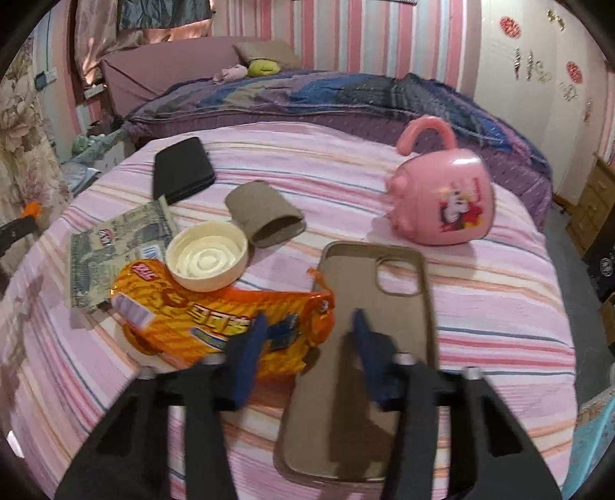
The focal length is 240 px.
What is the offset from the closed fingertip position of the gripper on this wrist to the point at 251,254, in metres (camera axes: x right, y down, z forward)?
(-0.044, -0.035, 0.046)

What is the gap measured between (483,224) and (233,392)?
18.3 centimetres

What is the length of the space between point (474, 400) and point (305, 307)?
0.294 feet

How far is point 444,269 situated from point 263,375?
0.473 feet

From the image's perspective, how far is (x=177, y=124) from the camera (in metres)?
0.862

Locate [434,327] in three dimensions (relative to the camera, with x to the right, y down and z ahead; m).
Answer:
(0.075, 0.044, 0.121)

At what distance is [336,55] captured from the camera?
190.0 cm

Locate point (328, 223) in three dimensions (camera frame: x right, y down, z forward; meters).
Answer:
(0.017, -0.024, 0.196)

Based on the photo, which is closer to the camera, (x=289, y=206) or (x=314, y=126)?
(x=289, y=206)

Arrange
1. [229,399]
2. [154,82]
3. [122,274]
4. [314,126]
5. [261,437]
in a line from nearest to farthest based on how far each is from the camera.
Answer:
[229,399]
[261,437]
[122,274]
[314,126]
[154,82]

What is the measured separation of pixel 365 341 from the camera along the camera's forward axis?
0.091 metres

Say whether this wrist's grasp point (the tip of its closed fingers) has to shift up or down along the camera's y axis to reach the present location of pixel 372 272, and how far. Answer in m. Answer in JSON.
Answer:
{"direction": "up", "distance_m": 0.023}

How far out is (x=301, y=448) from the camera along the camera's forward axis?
0.083 m

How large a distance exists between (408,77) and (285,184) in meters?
2.461

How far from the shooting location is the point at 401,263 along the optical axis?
0.538ft

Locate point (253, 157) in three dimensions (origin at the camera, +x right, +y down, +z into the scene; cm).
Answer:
(-6.9, -11.9, 27.4)

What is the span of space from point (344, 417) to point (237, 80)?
1.777 metres

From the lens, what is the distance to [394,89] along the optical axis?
723 mm

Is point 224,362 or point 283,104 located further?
point 283,104

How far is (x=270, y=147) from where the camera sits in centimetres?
28.4

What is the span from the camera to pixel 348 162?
25.4cm

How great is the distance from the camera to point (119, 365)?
106mm

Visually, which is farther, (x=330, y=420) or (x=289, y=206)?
(x=289, y=206)

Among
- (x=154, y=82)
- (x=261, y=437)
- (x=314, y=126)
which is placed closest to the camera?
(x=261, y=437)

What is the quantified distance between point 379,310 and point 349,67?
2.759m

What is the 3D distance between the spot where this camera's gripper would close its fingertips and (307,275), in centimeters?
3.8

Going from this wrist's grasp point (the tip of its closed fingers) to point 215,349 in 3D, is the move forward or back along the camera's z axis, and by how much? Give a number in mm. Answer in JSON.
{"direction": "back", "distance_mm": 25}
